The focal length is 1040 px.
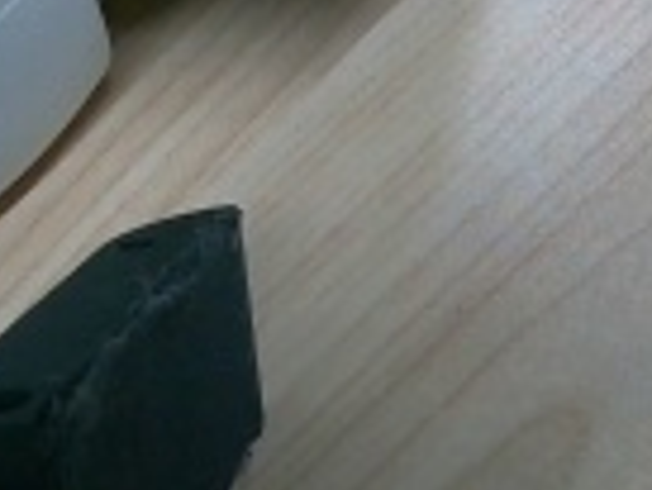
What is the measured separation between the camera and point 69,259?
0.394ft

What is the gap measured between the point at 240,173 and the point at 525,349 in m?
0.039

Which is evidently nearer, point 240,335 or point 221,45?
point 240,335

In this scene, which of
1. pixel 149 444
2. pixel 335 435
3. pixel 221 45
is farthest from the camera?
pixel 221 45

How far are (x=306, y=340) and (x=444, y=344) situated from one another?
0.047 ft

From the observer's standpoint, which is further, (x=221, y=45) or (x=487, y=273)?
(x=221, y=45)

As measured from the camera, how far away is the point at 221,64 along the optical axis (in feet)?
0.424

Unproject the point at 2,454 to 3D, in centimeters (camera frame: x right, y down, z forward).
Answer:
(-1.9, 1.3, 6.8)

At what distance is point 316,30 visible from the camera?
129mm

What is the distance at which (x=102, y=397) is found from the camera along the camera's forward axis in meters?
0.072

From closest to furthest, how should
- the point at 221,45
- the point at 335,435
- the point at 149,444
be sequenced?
the point at 149,444 → the point at 335,435 → the point at 221,45

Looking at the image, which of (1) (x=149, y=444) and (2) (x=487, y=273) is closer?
(1) (x=149, y=444)

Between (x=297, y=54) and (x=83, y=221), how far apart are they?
0.102 feet

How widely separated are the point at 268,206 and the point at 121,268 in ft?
0.113

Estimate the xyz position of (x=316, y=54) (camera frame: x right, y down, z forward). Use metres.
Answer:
(-0.001, -0.023, 0.128)

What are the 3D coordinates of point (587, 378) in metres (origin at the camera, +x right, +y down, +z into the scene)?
(0.026, 0.013, 0.102)

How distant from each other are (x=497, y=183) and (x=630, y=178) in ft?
0.049

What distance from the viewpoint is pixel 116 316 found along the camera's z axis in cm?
7.8

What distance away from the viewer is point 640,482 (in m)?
0.096

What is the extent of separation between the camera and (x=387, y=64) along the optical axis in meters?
0.125

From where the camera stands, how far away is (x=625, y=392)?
0.101 m

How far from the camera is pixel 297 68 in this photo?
12.7 centimetres

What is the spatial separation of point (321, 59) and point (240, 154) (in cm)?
1.6
